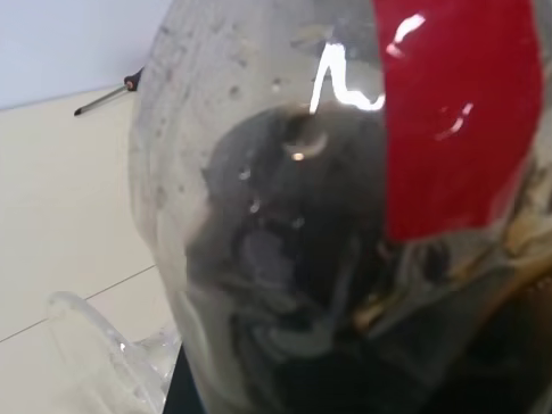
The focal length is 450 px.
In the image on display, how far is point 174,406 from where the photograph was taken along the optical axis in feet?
0.234

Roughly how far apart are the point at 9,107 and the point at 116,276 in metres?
0.383

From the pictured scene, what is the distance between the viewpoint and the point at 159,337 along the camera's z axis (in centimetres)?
20.0

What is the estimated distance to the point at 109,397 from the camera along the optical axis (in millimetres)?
174

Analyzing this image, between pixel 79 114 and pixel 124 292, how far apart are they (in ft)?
1.079

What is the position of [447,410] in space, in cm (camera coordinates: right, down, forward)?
(2.4, 2.8, 6.2)

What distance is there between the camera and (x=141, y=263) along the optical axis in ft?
0.831

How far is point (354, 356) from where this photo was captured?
69 millimetres

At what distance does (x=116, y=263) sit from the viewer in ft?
0.834

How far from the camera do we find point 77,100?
1.771 feet

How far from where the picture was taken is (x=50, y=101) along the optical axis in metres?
0.537

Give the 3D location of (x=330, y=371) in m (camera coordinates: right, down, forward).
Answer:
(0.008, 0.024, 0.066)

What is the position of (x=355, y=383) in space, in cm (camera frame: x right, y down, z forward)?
(1.1, 2.5, 6.4)

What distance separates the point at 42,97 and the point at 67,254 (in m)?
0.354

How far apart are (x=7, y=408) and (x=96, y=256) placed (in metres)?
0.099

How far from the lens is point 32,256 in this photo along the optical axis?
26.2cm
